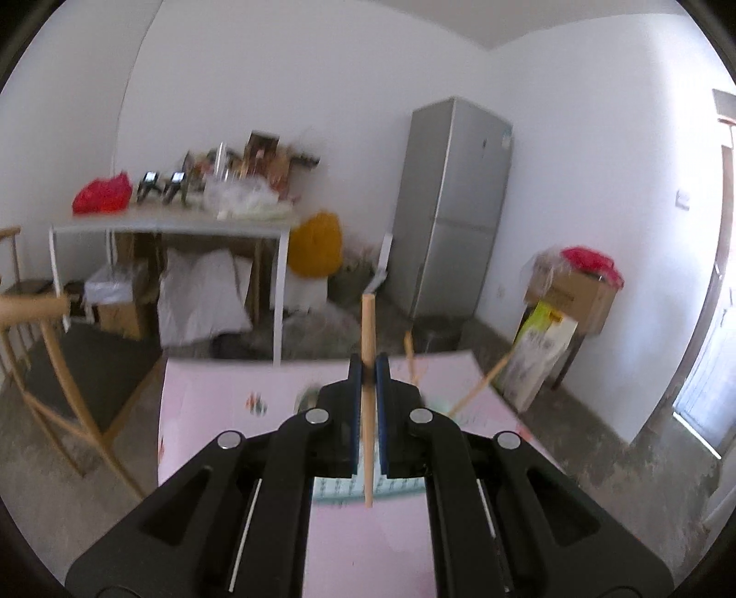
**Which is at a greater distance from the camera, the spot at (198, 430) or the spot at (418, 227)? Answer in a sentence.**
I think the spot at (418, 227).

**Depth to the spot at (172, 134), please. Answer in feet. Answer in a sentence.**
The camera is 4.9 feet from the spot at (172, 134).

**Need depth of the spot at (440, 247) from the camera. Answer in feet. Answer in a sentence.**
The depth is 6.2 feet.

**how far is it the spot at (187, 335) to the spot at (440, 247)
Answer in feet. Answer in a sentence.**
I get 5.5 feet.

